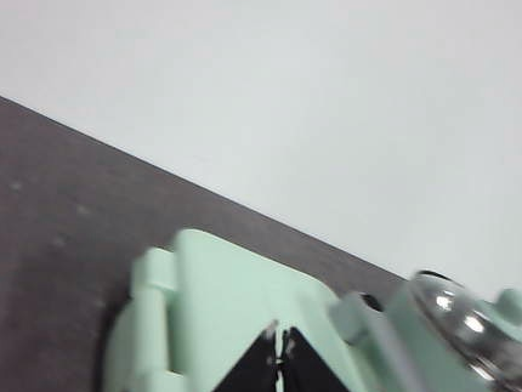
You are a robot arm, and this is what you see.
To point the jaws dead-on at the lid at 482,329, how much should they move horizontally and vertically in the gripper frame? 16.2 cm to the right, 17.2 cm down
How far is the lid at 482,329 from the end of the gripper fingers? Roughly 36.7 cm
